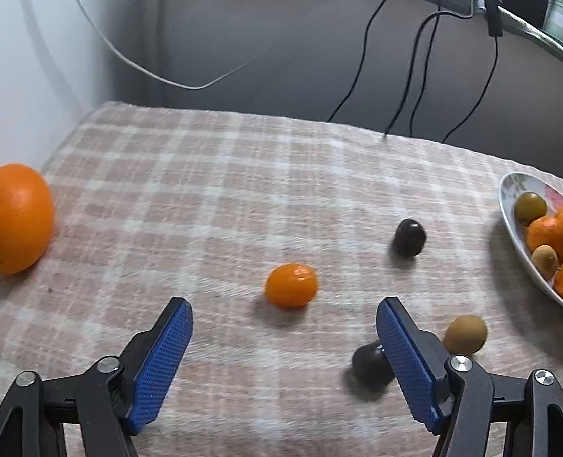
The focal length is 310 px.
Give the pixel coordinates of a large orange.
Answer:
(11, 219)

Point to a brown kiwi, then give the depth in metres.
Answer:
(465, 333), 0.149 metres

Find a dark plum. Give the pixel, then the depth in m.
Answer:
[366, 365], 0.137 m

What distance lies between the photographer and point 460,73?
377 millimetres

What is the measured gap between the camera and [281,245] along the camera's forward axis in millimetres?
199

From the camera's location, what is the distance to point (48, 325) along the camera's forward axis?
136 mm

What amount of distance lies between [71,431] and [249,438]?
9.0 centimetres

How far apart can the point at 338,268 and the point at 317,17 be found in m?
0.337

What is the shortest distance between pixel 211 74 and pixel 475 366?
0.458 meters

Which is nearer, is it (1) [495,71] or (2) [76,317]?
(2) [76,317]

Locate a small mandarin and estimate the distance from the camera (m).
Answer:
(292,285), 0.163 m

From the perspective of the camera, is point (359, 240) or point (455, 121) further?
point (455, 121)

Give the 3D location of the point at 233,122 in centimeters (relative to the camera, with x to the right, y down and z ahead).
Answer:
(-4.6, -10.3, 28.8)

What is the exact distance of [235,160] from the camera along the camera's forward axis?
0.249 meters

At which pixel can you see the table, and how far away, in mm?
(241, 188), 229 mm

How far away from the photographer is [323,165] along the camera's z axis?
0.845ft

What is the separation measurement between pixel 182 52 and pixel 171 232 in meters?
0.326

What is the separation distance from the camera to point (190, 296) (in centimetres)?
16.6

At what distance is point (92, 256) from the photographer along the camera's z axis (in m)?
0.173

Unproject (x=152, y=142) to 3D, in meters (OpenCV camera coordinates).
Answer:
(-0.115, -0.076, 0.253)

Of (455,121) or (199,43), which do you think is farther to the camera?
(455,121)

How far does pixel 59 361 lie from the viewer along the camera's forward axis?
12.4 centimetres
